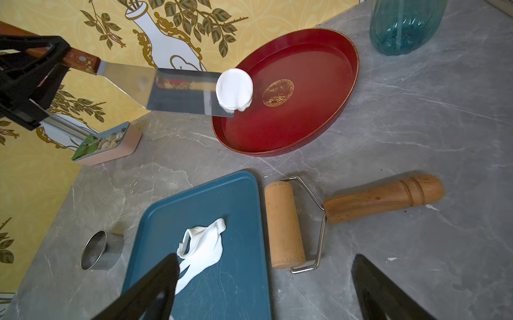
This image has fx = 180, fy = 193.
Is the small white dumpling wrapper at (x=234, y=86) more than 2 cm wide, edge to edge? Answer yes or no. yes
How far from the camera would you say the blue tray at (x=227, y=292) is? 24.0 cm
Checking: how far is the round red tray at (x=302, y=69) from my camera right now? 37.9 cm
